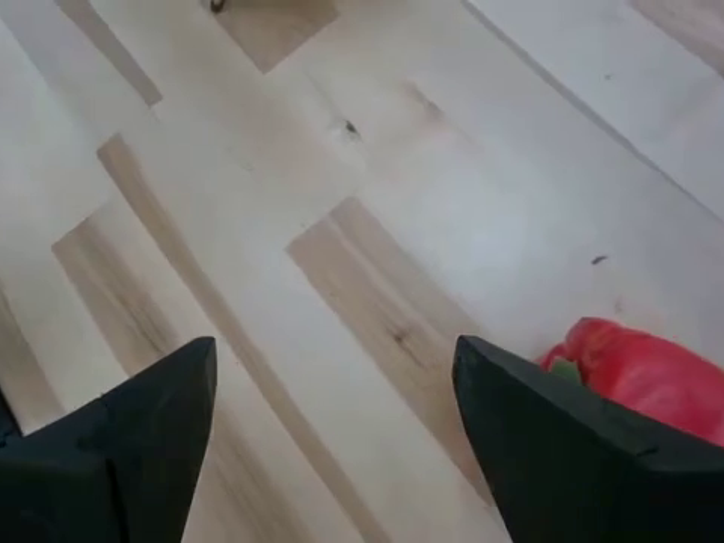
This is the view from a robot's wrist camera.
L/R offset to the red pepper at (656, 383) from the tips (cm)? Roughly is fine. 9 cm right
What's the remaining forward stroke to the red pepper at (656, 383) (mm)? 14 mm
